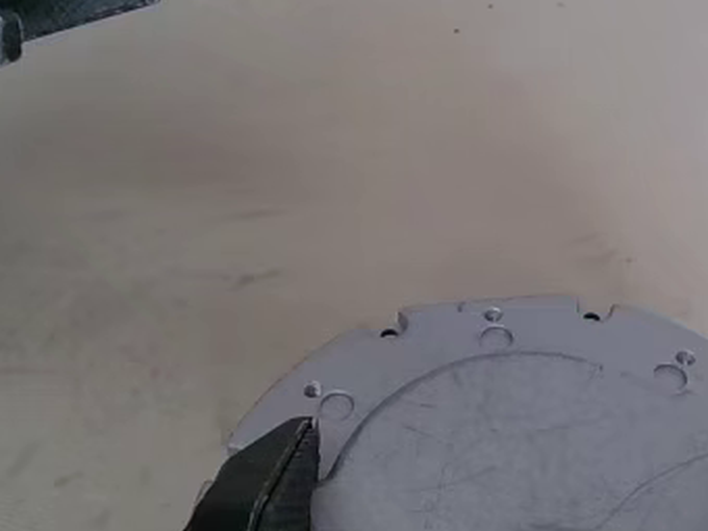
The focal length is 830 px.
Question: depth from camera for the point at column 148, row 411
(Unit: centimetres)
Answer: 15.8 centimetres.

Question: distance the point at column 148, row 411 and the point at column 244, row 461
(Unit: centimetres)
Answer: 7.0 centimetres.

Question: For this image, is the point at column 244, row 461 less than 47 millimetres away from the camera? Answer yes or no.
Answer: No.

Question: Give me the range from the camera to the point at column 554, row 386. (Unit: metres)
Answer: 0.103 metres.

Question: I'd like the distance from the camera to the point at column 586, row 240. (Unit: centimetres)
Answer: 18.8 centimetres.

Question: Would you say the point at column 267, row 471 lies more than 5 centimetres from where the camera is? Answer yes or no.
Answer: Yes.

